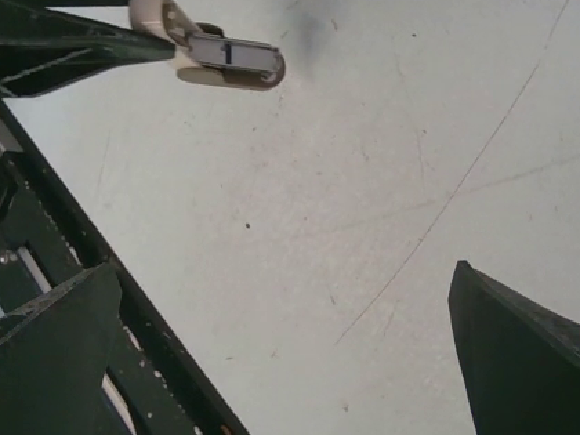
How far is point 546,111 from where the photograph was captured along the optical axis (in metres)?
0.285

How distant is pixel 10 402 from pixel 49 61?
21.3cm

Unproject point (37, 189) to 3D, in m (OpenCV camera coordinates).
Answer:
(-0.233, -0.026, 0.548)

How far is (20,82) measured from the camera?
0.899ft

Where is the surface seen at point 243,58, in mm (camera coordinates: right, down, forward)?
(-25, -87, 324)

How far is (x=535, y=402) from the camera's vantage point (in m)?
0.099

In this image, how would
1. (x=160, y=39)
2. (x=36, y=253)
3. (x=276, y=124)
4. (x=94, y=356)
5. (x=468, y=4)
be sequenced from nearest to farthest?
(x=94, y=356) < (x=160, y=39) < (x=468, y=4) < (x=276, y=124) < (x=36, y=253)

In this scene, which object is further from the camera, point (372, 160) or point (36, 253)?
point (36, 253)

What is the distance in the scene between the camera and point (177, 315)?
1.435ft

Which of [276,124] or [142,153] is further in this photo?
[142,153]

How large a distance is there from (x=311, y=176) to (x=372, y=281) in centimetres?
7.5

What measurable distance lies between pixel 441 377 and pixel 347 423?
69mm

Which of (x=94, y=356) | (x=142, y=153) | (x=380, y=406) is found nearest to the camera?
(x=94, y=356)

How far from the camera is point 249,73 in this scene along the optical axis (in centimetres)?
33.2

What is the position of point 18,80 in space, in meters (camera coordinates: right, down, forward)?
(-0.126, -0.063, 0.273)

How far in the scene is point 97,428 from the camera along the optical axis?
48.6 cm

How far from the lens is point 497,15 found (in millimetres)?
299

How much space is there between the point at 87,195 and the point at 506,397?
0.446m

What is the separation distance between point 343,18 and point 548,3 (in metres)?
0.116

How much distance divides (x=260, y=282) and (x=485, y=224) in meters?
0.153

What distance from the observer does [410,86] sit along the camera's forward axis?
32.7 centimetres

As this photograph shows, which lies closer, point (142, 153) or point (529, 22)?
point (529, 22)

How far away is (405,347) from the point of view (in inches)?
12.96
